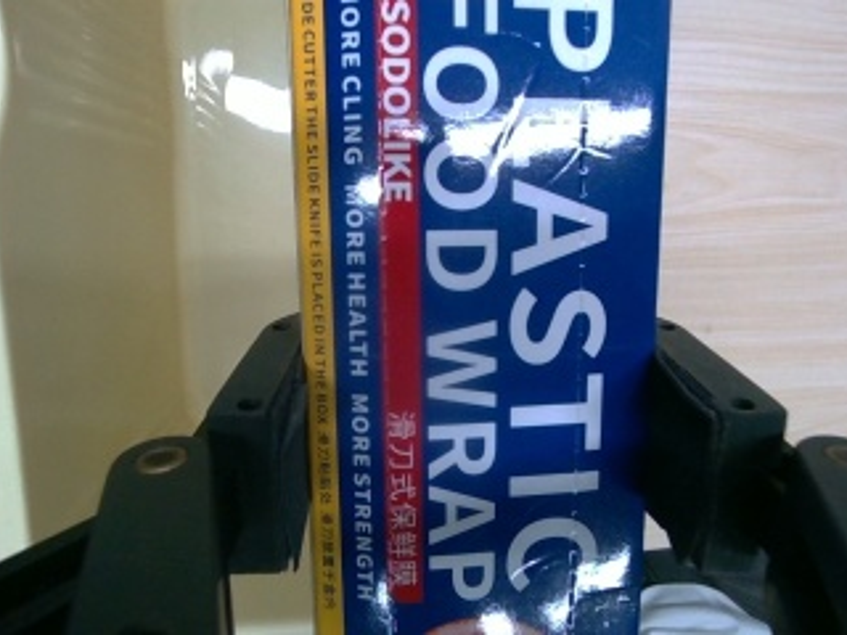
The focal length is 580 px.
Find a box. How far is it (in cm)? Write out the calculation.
Position in the image: (477, 107)
Endpoints: (305, 316), (655, 316)
Span in pixels = 655 − 305 = 350 px
Real span ≈ 5.2 cm
Depth = focal length × real span ÷ span in pixels = 580 × 5.2 ÷ 350 = 8.6 cm
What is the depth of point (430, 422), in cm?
8.5
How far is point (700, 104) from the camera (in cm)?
32.4
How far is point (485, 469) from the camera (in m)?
0.087
